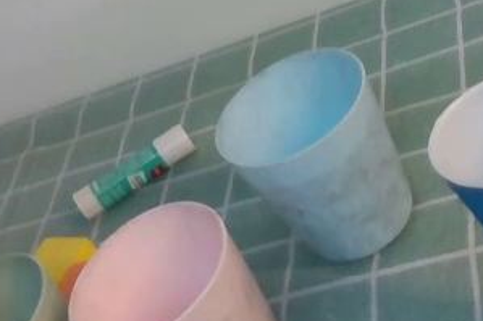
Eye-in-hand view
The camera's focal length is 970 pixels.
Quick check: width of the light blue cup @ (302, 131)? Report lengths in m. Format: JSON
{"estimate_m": 0.071}
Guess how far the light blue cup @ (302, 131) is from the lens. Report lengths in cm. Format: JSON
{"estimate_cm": 50.6}
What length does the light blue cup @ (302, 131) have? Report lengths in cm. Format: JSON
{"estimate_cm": 10.6}
